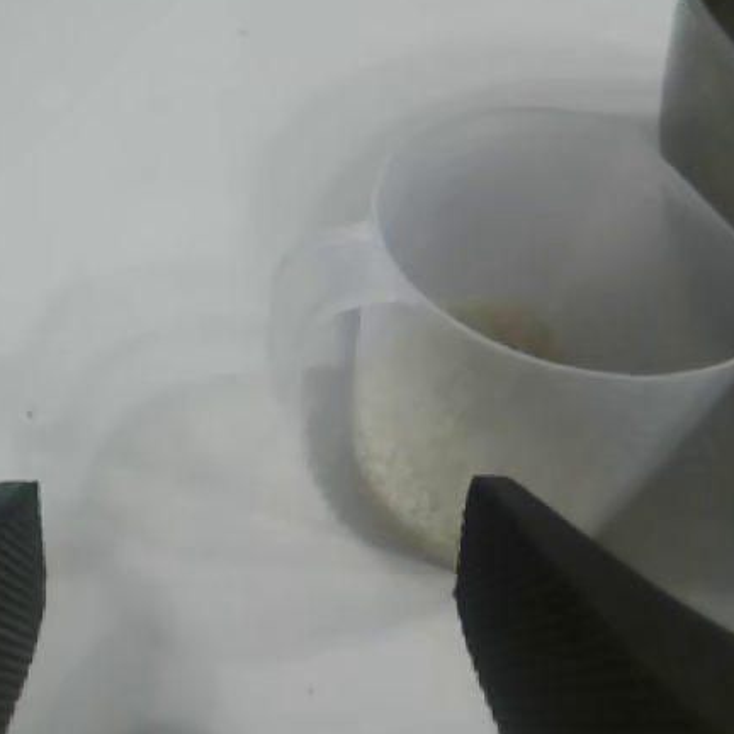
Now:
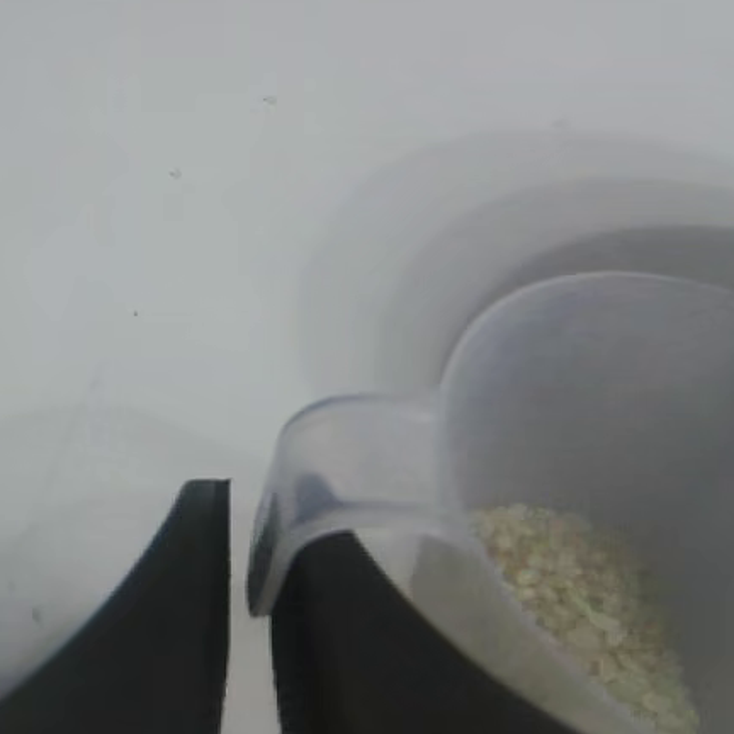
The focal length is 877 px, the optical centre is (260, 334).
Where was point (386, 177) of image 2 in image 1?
[330, 95]
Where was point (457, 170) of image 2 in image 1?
[396, 85]
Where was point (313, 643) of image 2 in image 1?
on the gripper
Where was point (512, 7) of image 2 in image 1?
out of view
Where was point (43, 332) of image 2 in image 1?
[31, 235]
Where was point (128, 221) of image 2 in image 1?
[103, 145]
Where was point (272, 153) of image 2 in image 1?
[231, 81]
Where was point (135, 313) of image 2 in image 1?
[106, 217]
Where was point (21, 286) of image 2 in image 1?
[14, 201]
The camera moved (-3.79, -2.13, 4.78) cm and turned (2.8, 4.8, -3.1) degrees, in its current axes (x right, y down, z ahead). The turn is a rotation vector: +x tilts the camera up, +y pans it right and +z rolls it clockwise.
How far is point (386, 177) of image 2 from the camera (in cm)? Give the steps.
In image 1: (330, 95)
Lens distortion: small
Corrected for the turn = (330, 95) rotated by (-2.8, -4.8, 3.1) degrees = (267, 143)
Parallax in x = 267 − 386 = -119 px
Pixels from centre = 267 − 260 = 7 px
Depth = (focal length × move right − pixels from centre × move ahead) / parallax = (877 × (-3.79) − 7 × 4.78) / (-119) = (-3323.83 − 33.46) / (-119) = -3357.29 / (-119) = 28.2 cm
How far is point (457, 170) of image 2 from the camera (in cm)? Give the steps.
In image 1: (396, 85)
Lens distortion: small
Corrected for the turn = (396, 85) rotated by (-2.8, -4.8, 3.1) degrees = (332, 138)
Parallax in x = 332 − 457 = -125 px
Pixels from centre = 332 − 260 = 72 px
Depth = (focal length × move right − pixels from centre × move ahead) / parallax = (877 × (-3.79) − 72 × 4.78) / (-125) = (-3323.83 − 344.16) / (-125) = -3667.99 / (-125) = 29.3 cm
